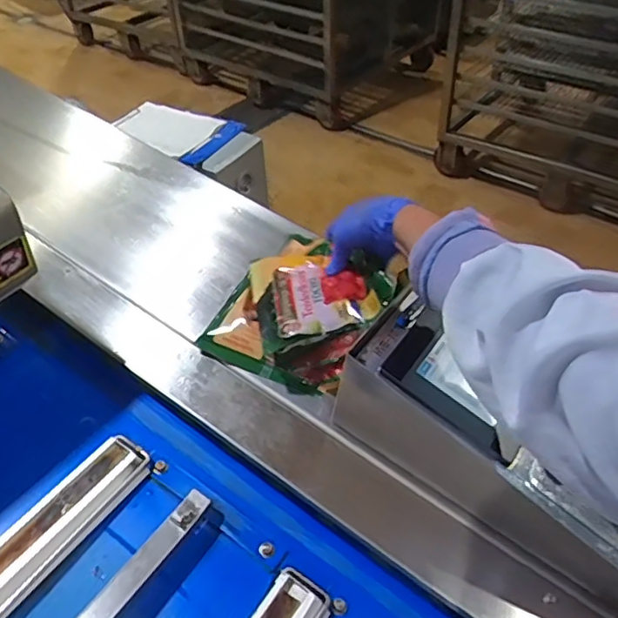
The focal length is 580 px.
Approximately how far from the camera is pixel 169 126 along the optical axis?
1490 millimetres

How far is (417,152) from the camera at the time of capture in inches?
93.82

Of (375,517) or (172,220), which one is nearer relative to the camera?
(375,517)

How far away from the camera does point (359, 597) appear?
1.773ft

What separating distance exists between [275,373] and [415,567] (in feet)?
0.799

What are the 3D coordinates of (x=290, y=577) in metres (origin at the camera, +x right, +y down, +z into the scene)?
(-0.017, 0.247, 0.535)

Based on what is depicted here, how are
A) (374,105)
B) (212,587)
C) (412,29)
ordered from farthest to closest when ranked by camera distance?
(374,105), (412,29), (212,587)

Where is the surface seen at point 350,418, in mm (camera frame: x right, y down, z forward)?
(43, 114, 610)

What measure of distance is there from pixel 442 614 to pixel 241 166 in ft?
3.783

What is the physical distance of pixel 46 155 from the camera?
0.892 m

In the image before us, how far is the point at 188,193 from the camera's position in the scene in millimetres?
859

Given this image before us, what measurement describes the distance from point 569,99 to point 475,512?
1.656m

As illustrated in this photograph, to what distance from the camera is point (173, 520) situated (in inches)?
22.41

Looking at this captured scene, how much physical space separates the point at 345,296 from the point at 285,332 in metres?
0.077

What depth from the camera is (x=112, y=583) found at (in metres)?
0.535

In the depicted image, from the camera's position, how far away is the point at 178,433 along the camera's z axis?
640 millimetres

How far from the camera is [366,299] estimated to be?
0.622 metres

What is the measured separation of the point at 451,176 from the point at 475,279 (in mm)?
1864

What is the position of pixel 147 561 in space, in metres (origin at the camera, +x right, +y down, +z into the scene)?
(-0.152, 0.238, 0.548)

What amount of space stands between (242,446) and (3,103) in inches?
29.94

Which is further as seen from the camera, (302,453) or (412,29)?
(412,29)

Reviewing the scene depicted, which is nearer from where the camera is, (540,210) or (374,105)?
(540,210)

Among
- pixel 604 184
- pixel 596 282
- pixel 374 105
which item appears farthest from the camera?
pixel 374 105
